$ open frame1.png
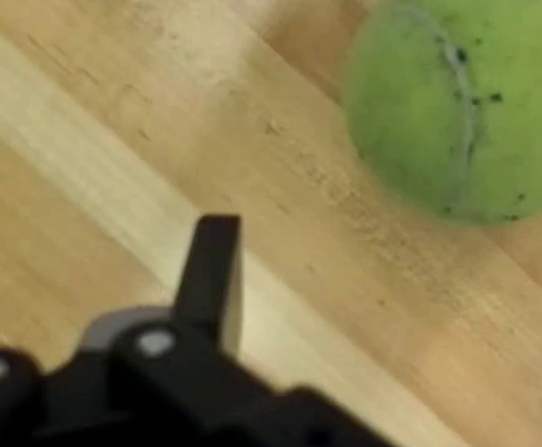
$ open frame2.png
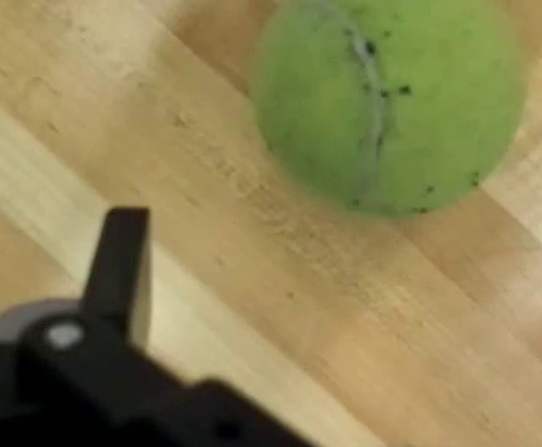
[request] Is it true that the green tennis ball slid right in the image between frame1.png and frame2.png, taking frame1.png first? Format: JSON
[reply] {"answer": "no"}
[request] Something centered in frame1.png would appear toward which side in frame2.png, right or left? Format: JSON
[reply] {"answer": "left"}
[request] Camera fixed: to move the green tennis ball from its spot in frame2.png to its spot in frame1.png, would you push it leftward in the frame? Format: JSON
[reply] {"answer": "no"}
